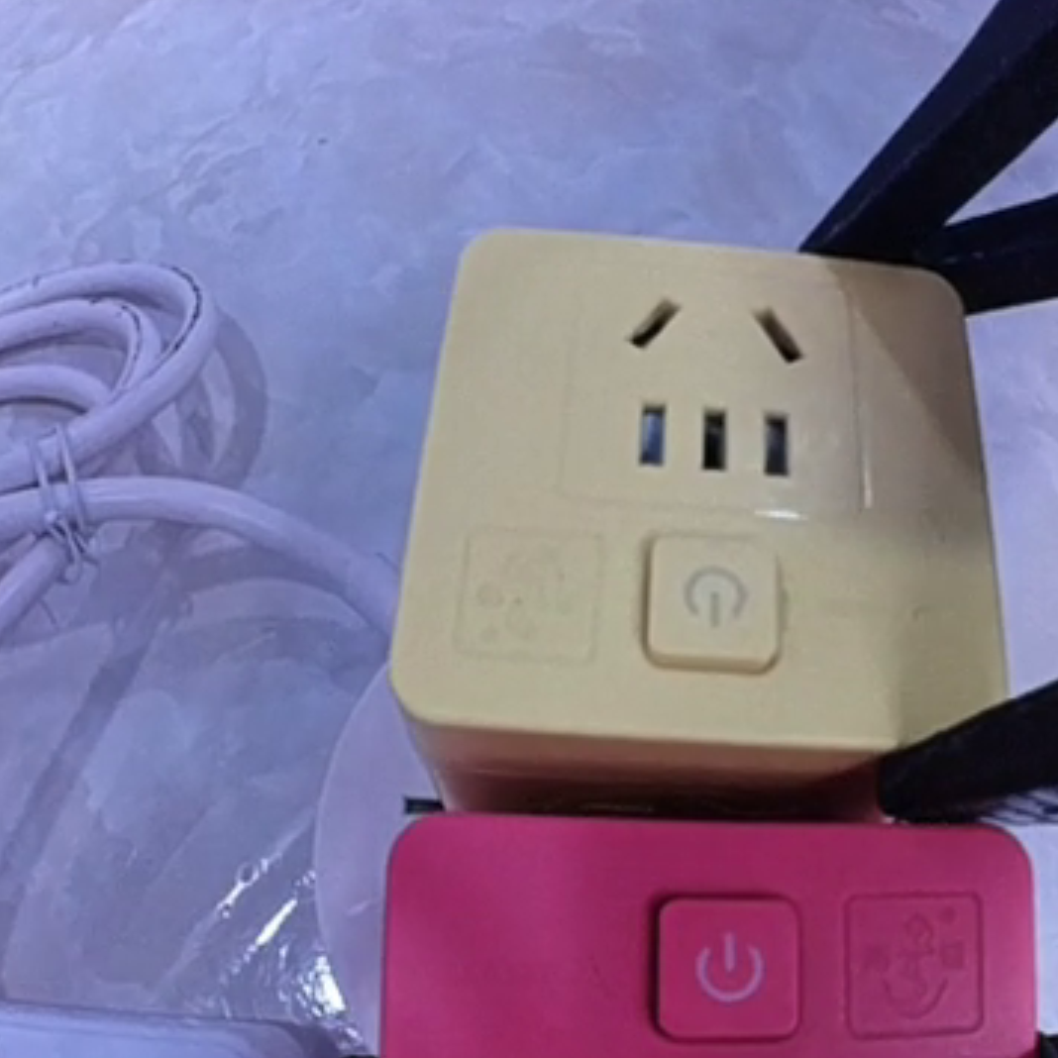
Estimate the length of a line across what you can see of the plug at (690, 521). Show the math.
Real span: about 5.8 cm
Edges: (414, 521), (988, 521)
Span in pixels = 988 - 414 = 574 px
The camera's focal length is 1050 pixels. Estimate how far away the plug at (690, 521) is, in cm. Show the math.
Distance from the camera = focal length * real span / span in pixels = 1050 * 5.8 / 574 = 10.6 cm
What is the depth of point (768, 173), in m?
0.239
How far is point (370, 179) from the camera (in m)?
0.223
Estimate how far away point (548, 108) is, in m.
0.238
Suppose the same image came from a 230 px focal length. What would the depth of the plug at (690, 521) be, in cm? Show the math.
Distance from the camera = focal length * real span / span in pixels = 230 * 5.8 / 574 = 2.3 cm
